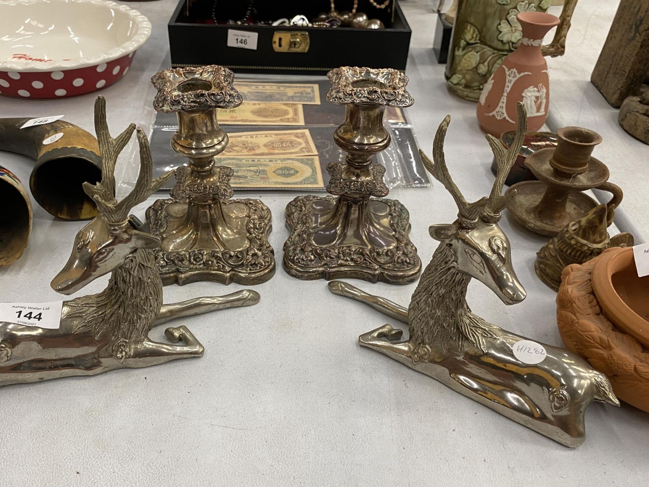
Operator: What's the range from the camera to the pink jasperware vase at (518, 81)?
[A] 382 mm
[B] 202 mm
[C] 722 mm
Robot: [C] 722 mm
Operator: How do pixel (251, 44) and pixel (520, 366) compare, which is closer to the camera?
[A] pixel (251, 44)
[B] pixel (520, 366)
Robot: [B] pixel (520, 366)
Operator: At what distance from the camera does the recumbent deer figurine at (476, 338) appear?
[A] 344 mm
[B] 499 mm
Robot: [B] 499 mm
